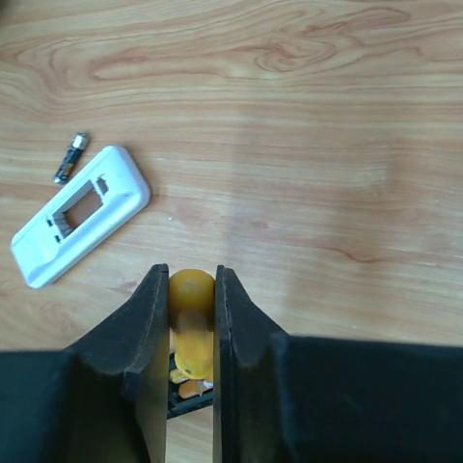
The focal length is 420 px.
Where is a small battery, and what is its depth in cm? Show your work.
Position in the image: (78, 144)
Edges: (57, 183), (84, 133)
Span in pixels = sqrt((84 - 57)**2 + (183 - 133)**2) = 57 px
True span ~ 4.4 cm
Distance = focal length * true span / span in pixels = 420 * 4.4 / 57 = 32.4 cm
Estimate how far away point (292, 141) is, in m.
0.24
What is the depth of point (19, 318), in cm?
35.7
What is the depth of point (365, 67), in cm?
22.1
